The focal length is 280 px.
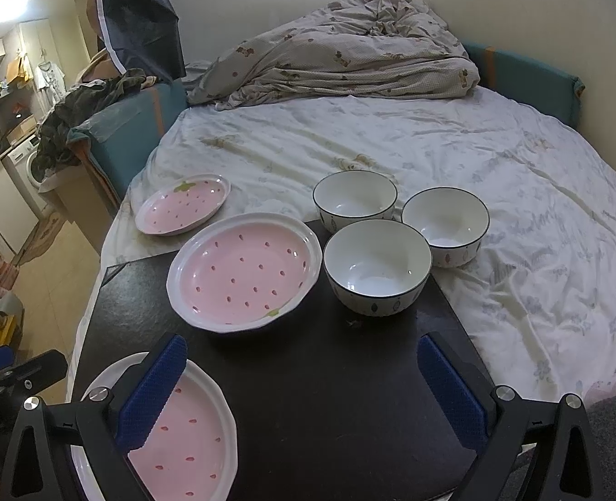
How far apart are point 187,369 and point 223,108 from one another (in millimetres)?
1124

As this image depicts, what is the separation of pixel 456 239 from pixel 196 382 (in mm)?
352

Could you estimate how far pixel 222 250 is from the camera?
38.8 centimetres

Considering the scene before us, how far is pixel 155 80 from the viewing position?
829mm

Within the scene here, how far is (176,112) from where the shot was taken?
1.012 m

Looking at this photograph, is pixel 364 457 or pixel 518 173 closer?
pixel 364 457

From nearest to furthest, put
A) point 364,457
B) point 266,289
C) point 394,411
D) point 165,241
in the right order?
point 364,457 < point 394,411 < point 266,289 < point 165,241

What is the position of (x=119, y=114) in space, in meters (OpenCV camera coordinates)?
(-0.480, -0.353, 0.539)

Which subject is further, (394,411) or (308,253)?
(308,253)

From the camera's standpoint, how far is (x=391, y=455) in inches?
7.31

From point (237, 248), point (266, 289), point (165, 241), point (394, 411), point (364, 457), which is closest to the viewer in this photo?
point (364, 457)

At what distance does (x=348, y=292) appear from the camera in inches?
9.89

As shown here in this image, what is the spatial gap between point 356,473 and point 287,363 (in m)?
0.130

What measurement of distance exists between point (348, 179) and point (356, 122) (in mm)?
347

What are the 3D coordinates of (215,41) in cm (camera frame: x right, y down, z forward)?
(-51.2, -117.9, 120.1)

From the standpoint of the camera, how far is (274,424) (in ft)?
0.722

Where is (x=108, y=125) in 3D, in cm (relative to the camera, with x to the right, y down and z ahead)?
(-46.7, -29.7, 49.3)

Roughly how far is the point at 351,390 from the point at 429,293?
14.5cm

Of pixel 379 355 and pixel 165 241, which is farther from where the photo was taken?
pixel 165 241

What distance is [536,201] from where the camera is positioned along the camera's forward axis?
0.369 m

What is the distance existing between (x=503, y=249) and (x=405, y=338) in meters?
0.178

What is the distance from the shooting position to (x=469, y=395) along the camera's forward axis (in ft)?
0.214

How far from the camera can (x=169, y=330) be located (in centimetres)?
30.5
